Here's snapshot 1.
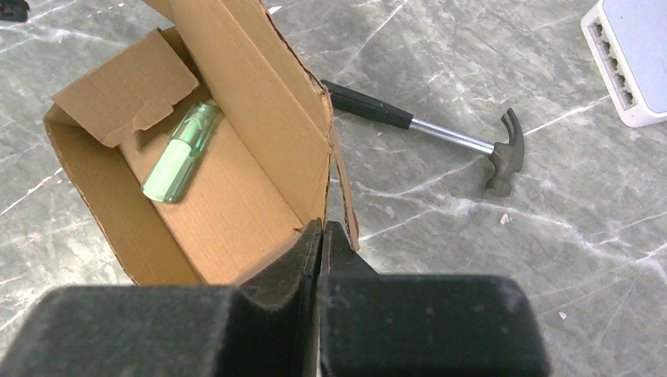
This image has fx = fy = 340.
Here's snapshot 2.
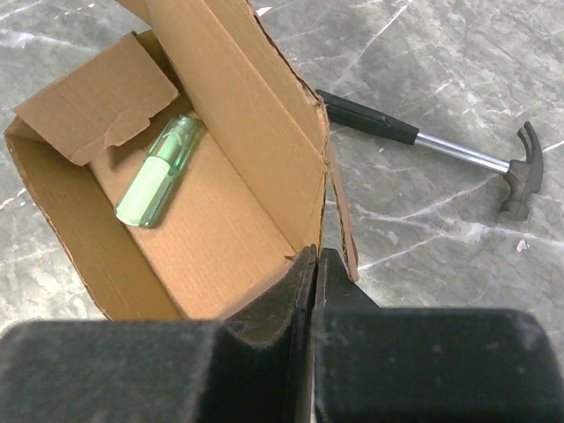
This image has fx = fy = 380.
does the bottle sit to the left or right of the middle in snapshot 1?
Left
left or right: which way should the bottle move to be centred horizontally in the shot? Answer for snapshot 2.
Right
